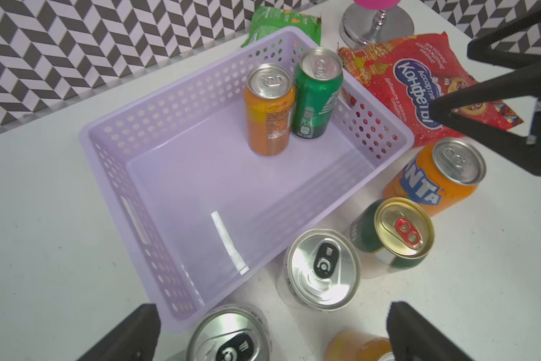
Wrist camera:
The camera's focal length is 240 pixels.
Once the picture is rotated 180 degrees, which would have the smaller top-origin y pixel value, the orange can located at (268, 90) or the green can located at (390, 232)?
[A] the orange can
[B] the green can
[B] the green can
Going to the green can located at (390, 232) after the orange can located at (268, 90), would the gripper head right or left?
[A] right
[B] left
[A] right
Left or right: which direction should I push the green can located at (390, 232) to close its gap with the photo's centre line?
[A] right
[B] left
[B] left
